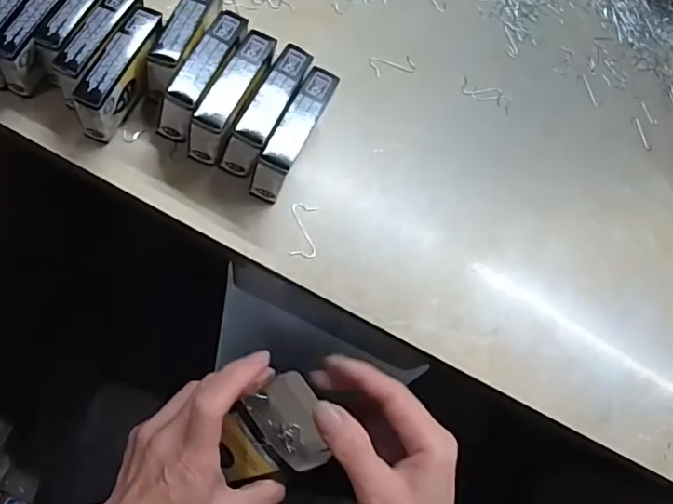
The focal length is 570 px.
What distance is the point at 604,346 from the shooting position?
413mm

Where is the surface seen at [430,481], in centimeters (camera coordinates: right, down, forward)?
(5.2, 12.3, 28.9)

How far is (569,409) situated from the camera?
391 millimetres

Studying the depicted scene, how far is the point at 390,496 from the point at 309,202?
0.188m

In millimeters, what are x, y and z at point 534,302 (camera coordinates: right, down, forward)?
(146, 36, 402)

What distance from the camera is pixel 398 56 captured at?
417 mm

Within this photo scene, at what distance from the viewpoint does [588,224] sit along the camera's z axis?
434 millimetres

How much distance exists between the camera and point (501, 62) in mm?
447

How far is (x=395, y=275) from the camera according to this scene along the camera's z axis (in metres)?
0.376

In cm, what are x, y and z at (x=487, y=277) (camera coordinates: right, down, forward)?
(10.7, 1.7, 39.5)

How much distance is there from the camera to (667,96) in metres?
0.505

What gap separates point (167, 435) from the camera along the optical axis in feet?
0.976

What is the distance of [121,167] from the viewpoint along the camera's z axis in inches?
13.36
